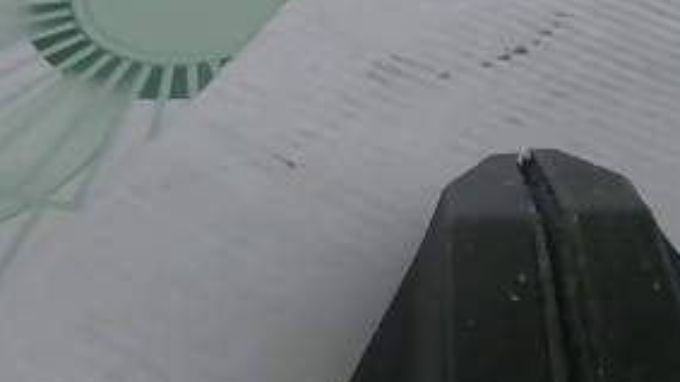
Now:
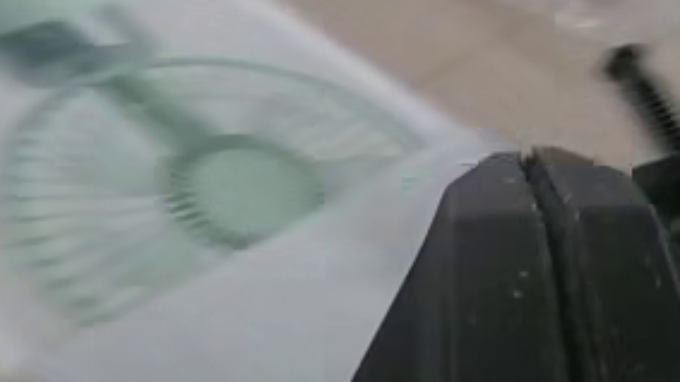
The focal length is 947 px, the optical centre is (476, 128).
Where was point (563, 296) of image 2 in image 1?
on the gripper
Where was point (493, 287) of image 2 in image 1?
on the gripper
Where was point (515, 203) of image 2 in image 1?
on the gripper
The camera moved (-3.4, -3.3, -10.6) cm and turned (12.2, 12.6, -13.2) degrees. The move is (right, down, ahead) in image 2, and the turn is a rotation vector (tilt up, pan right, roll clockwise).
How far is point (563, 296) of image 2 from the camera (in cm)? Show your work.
Same point in image 1: it moves with the camera, so can't triangulate
Depth ≈ 6.7 cm
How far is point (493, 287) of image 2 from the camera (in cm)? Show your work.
Same point in image 1: it moves with the camera, so can't triangulate
Depth ≈ 6.6 cm
